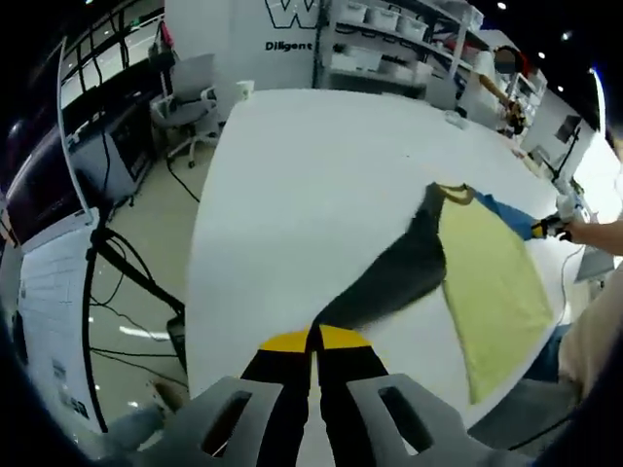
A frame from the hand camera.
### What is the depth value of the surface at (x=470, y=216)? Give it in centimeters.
36.6 cm

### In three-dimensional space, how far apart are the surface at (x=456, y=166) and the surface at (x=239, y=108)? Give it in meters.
0.747 m

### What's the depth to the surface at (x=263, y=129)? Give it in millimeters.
503 mm

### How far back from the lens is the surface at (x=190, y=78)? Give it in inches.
49.9 in

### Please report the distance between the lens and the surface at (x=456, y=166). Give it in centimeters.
49.4 cm

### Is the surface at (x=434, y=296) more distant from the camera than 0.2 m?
yes

